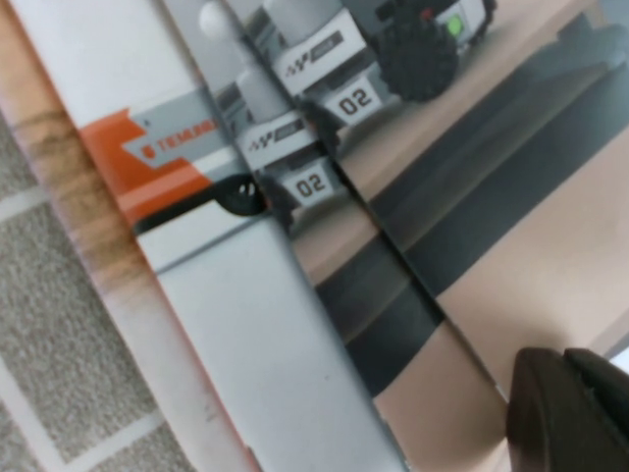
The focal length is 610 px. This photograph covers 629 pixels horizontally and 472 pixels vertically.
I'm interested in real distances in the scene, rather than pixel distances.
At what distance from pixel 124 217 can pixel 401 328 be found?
0.174 ft

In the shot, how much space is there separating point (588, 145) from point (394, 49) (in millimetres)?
42

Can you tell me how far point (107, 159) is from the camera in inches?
3.61

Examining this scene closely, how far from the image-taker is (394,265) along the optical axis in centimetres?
11.3

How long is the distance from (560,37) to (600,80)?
0.012 m

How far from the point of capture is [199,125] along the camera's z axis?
0.099 m

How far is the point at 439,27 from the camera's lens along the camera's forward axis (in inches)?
4.21

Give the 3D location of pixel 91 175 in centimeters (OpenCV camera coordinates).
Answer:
(-3.3, -0.9, 9.2)

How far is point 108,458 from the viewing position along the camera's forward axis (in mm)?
100

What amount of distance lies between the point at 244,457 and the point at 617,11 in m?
0.103

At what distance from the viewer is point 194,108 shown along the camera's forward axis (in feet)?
0.324

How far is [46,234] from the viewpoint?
96 mm

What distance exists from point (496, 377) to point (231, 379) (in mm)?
51

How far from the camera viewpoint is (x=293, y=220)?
0.347 feet

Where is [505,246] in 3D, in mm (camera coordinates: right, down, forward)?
(36, 2, 116)

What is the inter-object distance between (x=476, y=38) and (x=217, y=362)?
0.071m

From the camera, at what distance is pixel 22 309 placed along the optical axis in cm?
9.5

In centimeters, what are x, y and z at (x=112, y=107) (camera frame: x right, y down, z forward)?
(-3.0, -1.9, 9.2)
